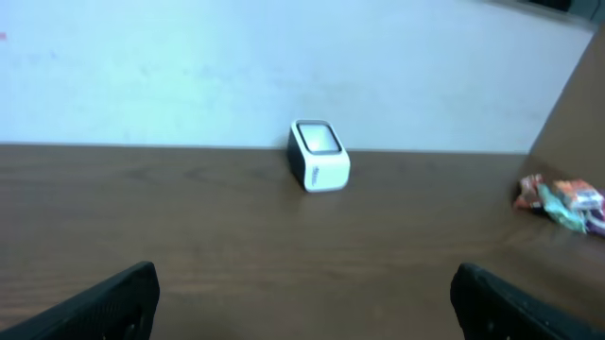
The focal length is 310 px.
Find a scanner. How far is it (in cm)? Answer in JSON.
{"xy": [318, 155], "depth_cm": 51.3}
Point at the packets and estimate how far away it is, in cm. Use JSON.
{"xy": [564, 197], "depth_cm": 57.9}
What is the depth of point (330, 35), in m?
0.561
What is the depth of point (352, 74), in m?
0.613
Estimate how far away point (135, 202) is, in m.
0.426
